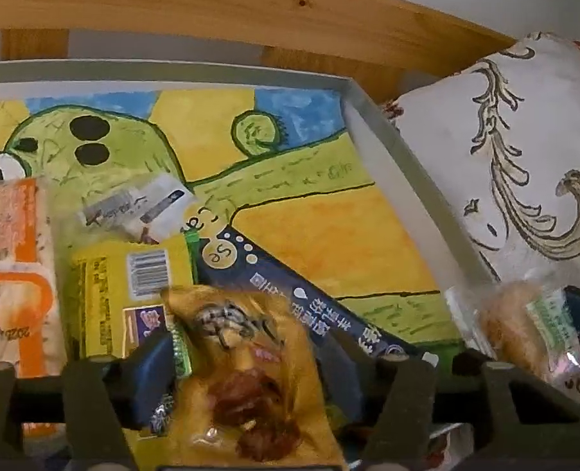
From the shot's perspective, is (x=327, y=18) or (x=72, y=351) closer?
(x=72, y=351)

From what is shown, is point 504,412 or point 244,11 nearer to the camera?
point 504,412

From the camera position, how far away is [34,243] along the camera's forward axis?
0.174 metres

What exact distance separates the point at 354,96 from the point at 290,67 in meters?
0.052

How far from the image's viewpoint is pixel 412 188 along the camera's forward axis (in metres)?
0.288

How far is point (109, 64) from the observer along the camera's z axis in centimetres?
27.4

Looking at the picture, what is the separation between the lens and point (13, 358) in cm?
14.1

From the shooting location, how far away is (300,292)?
22.1 cm

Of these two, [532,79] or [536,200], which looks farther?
[532,79]

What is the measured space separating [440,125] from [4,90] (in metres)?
0.287

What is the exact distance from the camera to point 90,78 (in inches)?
10.81

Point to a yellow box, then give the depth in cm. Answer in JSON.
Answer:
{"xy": [133, 290], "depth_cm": 18.3}

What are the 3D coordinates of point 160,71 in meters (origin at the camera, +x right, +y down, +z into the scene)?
(-0.083, -0.107, 0.291)

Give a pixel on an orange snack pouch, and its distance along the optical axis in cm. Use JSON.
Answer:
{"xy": [252, 380], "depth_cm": 13.2}

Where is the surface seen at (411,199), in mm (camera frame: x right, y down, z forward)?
(75, -22, 287)

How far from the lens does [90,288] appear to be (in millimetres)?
181

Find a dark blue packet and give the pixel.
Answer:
(297, 297)

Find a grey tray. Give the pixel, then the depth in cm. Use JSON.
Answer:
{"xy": [412, 175], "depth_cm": 28.9}

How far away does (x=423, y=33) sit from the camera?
0.349 meters

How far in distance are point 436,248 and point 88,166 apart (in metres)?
0.205

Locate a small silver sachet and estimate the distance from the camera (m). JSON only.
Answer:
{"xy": [136, 210], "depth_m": 0.228}

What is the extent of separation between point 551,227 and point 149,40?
280mm
